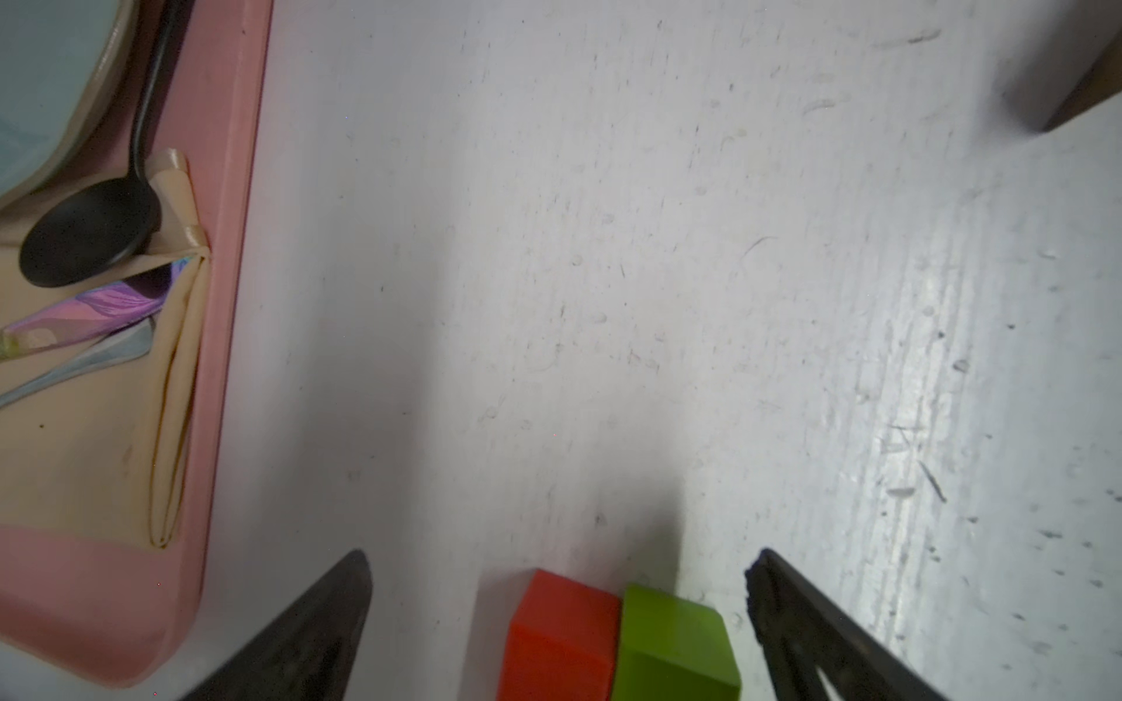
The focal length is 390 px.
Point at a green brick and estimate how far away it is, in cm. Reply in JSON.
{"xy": [675, 663], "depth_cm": 10.0}
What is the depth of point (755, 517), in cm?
12.1
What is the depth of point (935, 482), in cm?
11.1
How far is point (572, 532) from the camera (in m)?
0.133
